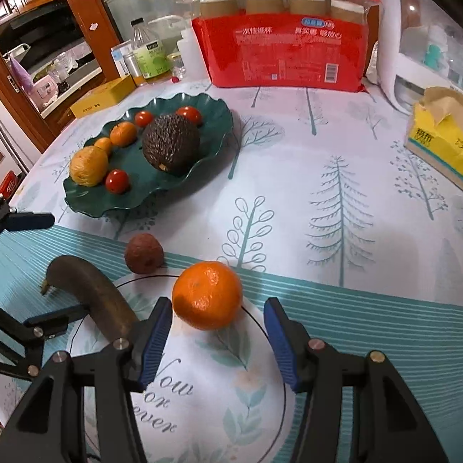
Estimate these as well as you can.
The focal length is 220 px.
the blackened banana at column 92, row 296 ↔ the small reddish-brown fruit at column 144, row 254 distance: 5.3 cm
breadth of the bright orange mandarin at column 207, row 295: 4.4 cm
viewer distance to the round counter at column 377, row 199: 16.3 cm
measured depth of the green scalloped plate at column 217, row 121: 23.3 cm
